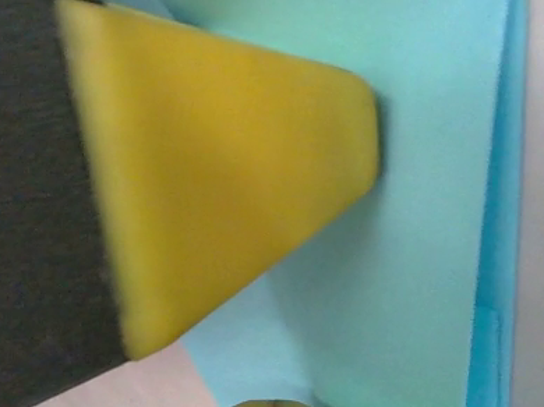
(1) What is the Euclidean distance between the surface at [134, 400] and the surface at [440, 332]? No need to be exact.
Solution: Around 11 centimeters.
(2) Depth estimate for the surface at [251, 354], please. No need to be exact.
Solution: The surface at [251, 354] sits about 11 centimeters away.
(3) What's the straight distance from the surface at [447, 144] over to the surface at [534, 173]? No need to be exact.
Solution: They're about 1 centimeter apart.
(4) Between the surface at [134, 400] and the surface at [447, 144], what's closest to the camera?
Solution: The nearer one is the surface at [447, 144].
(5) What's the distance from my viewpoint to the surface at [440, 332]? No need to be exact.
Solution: Close to 8 centimeters.
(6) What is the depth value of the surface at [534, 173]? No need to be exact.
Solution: It's roughly 6 centimeters from the lens.
